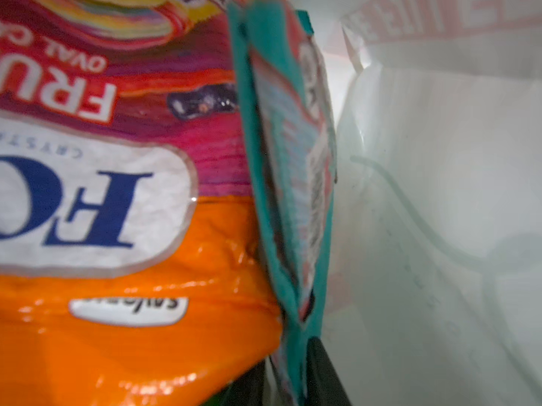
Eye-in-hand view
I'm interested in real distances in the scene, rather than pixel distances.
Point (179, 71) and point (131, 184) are 3.3 centimeters apart.
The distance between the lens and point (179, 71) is 7.4 centimeters.
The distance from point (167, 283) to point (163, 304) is 0.5 centimeters.
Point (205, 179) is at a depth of 7.2 centimeters.
